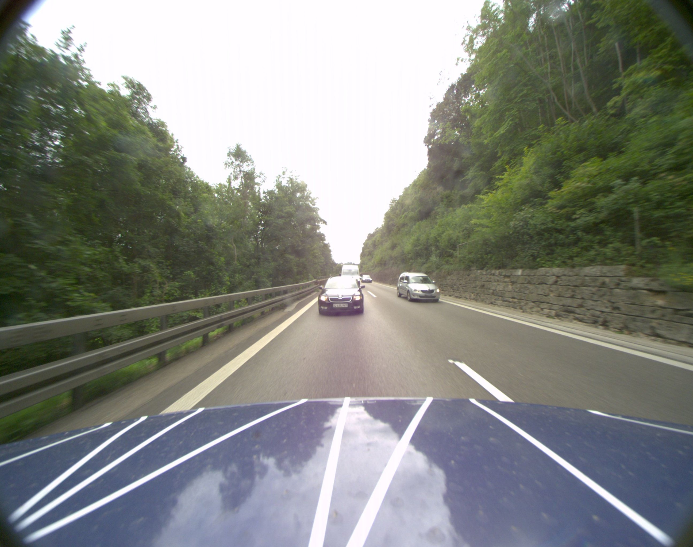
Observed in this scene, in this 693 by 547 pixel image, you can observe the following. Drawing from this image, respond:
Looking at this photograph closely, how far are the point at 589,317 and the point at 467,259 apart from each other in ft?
26.3

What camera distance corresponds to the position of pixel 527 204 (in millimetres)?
10827

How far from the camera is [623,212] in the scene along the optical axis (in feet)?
21.5

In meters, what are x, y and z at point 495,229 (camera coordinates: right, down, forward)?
(7.15, -2.29, 11.79)

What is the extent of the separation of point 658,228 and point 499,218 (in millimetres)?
6167

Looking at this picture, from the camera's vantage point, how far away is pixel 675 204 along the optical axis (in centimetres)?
581

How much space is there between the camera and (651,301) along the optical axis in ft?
18.0

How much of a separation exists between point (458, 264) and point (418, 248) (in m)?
8.99

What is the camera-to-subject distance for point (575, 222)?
8826 mm

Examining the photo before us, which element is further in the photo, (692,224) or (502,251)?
(502,251)

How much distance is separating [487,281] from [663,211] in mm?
6283

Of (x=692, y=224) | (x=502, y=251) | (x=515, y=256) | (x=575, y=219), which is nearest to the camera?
(x=692, y=224)

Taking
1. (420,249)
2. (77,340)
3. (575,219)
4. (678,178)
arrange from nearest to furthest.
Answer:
(77,340) → (678,178) → (575,219) → (420,249)

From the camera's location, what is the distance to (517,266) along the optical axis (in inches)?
402

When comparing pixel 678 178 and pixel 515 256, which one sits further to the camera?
pixel 515 256

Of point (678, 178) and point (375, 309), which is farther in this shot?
point (375, 309)

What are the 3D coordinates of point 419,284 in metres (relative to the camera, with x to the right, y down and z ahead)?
(4.33, 0.53, 14.68)

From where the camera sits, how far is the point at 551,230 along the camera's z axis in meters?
8.69

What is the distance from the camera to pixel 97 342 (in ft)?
10.0

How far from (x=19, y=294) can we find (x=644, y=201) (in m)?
15.0

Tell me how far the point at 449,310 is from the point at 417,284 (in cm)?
464

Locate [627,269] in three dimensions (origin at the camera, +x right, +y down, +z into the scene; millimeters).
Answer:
(7064, -173, 6154)

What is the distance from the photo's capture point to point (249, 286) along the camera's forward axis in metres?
21.0
